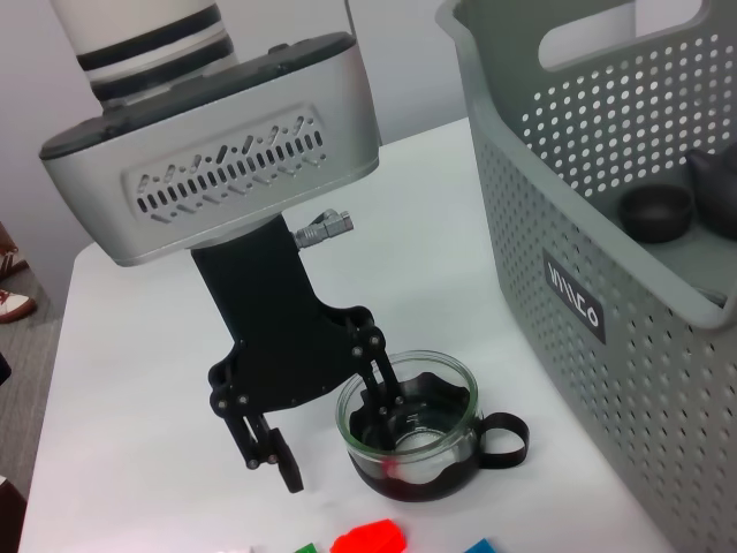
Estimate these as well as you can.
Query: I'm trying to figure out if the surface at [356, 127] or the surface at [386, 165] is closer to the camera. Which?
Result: Closer: the surface at [356, 127]
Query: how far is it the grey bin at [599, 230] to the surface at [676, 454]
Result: Looks like 9.1 centimetres.
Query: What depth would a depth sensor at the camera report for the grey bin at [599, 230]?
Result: It's about 25.3 centimetres away.
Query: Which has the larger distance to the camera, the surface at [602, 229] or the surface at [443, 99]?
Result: The surface at [443, 99] is the more distant one.
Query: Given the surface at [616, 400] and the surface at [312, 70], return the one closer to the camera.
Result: The surface at [312, 70], by the look of it.
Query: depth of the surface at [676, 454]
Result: Maybe 26.6 centimetres.
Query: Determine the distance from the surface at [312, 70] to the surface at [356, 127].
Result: Around 2.6 centimetres.
